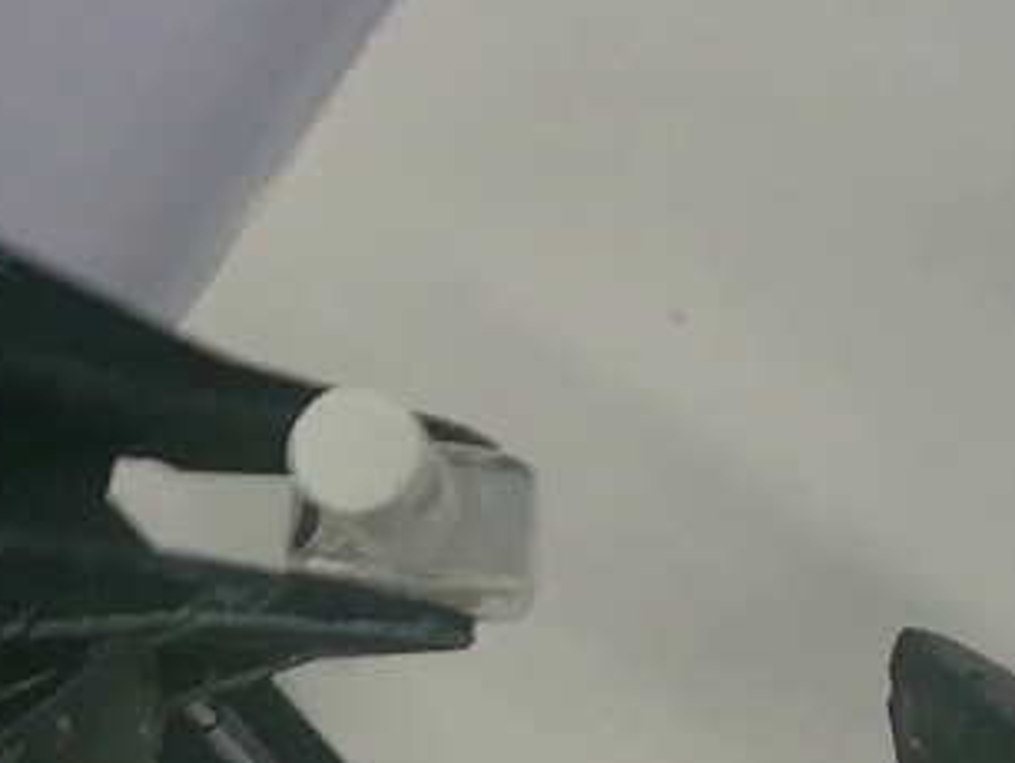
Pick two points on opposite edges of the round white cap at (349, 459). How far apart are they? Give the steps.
True size ≈ 1.5 cm
Edge pixels: (310, 499), (399, 410)
Size in pixels = √((399 − 310)² + (499 − 410)²) = 126 px
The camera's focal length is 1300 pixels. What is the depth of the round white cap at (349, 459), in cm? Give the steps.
Depth = focal length × true size / size in pixels = 1300 × 1.5 / 126 = 15.5 cm
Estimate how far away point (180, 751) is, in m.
0.679
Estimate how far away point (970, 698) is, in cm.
12.4
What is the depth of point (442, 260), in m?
0.691
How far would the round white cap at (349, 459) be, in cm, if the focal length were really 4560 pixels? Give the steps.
Depth = focal length × true size / size in pixels = 4560 × 1.5 / 126 = 54.3 cm
